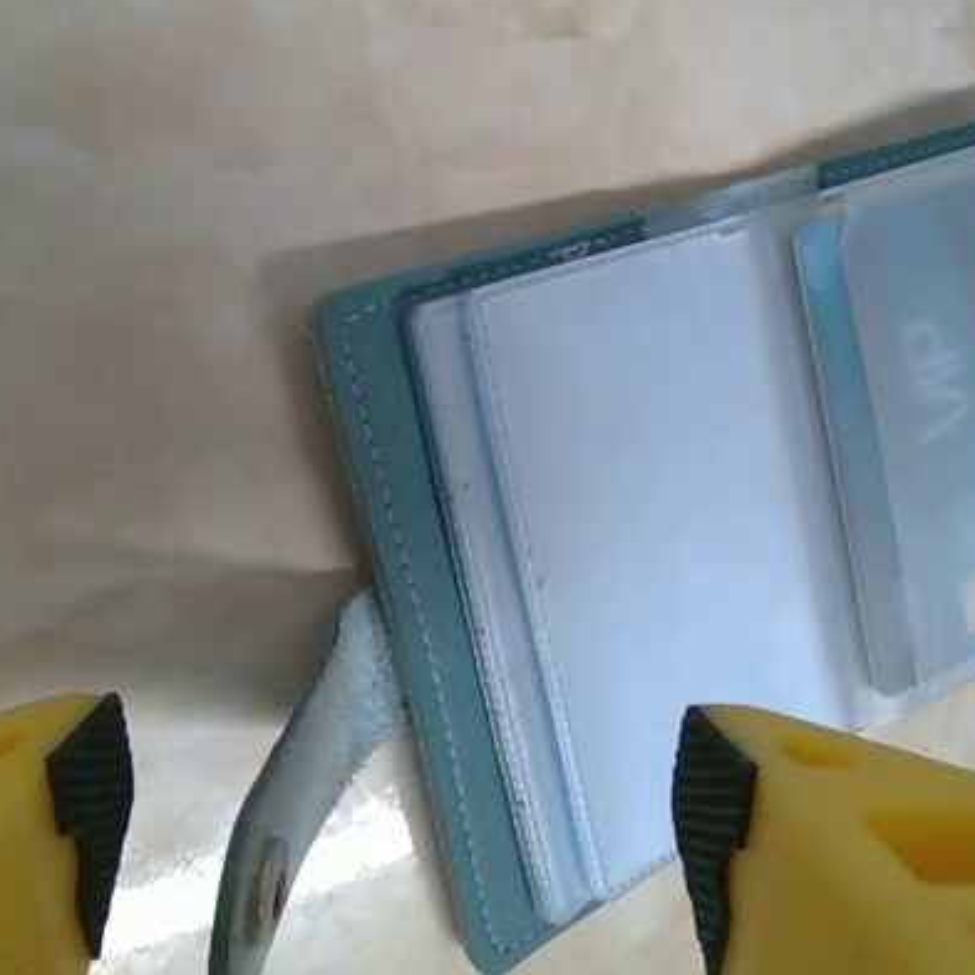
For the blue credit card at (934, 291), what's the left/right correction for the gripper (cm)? right by 9.4
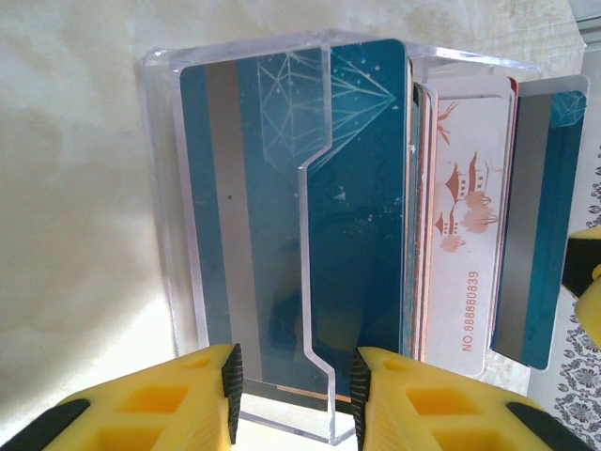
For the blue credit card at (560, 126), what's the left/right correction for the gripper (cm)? right by 8.0
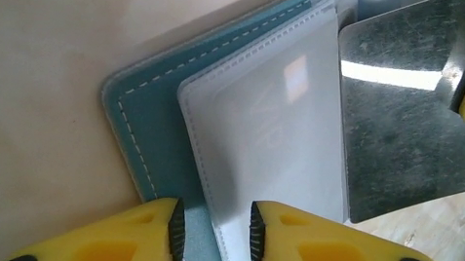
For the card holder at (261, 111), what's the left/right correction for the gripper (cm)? right by 1.1
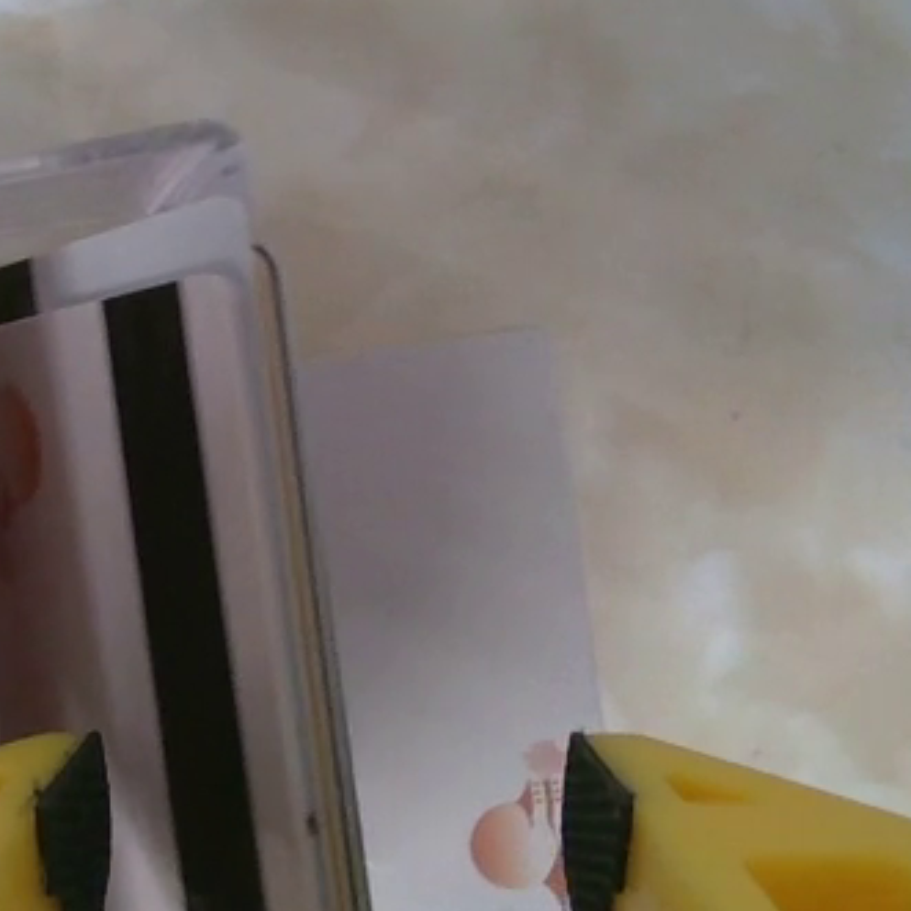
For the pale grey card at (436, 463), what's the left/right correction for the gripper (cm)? right by 1.5
